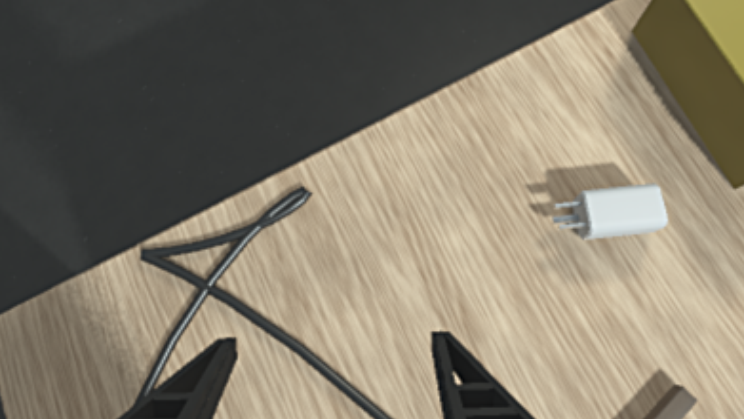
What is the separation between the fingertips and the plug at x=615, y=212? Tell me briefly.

24.9 cm from the fingertips.

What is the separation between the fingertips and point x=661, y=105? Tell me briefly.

32.6 cm from the fingertips.

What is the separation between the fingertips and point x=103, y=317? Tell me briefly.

30.0 cm from the fingertips.

